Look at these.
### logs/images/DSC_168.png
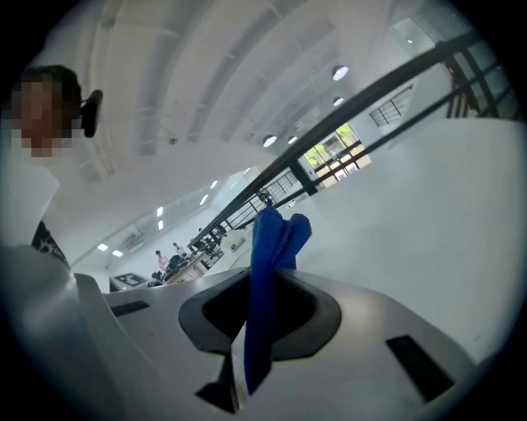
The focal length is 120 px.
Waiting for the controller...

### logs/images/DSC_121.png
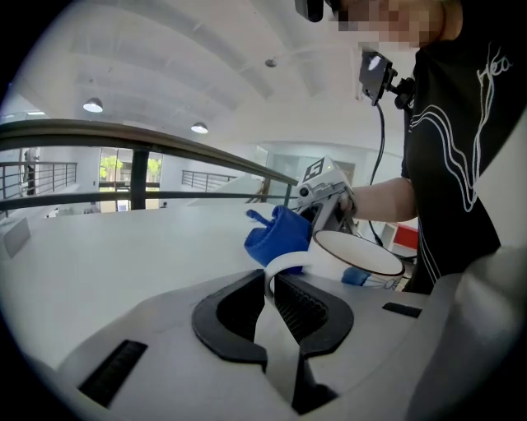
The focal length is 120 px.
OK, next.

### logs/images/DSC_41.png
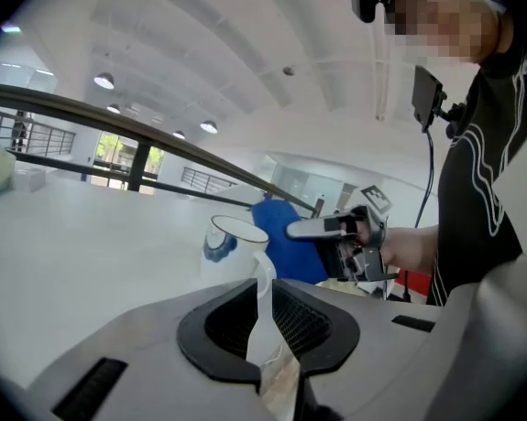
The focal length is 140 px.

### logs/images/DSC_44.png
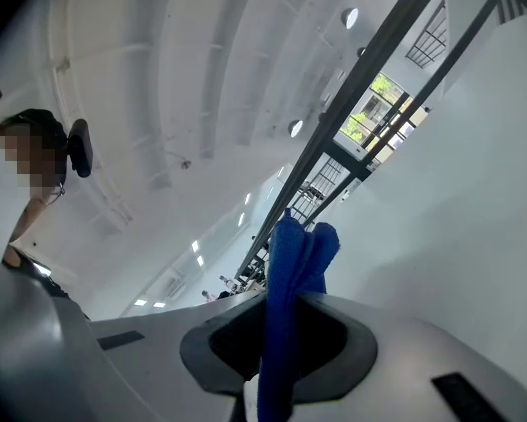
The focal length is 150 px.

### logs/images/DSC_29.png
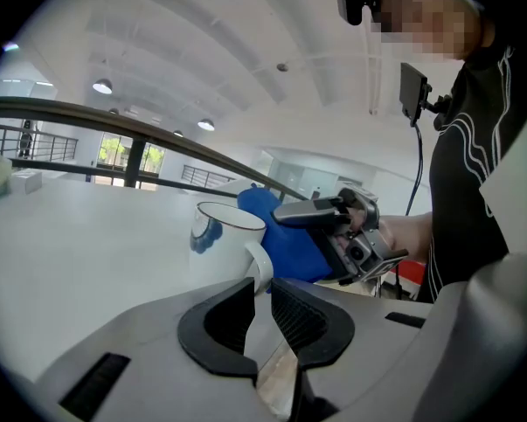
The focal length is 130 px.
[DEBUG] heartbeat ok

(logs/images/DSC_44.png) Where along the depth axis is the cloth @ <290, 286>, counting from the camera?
0.09 m

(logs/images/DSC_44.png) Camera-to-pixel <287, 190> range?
0.93 m

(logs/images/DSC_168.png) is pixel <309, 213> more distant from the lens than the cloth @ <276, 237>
yes

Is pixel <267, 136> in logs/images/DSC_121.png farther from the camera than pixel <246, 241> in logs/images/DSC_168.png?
yes

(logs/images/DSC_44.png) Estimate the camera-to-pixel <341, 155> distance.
0.58 m

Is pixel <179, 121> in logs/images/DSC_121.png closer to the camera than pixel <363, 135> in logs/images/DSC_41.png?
no

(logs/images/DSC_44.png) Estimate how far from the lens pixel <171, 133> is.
2.98 m

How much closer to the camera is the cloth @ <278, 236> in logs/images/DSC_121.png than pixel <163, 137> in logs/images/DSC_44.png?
2.78 m

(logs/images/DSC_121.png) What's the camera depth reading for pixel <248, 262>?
0.20 m

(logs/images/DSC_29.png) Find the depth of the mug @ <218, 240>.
0.12 m

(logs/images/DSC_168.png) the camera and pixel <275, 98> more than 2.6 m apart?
yes

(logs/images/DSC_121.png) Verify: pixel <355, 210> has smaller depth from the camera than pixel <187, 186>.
yes

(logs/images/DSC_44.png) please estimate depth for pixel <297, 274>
0.09 m

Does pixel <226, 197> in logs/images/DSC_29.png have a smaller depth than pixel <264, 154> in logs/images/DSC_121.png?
yes

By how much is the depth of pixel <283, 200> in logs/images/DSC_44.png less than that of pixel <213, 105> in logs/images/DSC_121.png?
2.85 m

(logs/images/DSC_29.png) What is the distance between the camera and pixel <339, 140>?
2.94 m

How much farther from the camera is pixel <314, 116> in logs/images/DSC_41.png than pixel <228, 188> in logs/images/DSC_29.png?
0.67 m

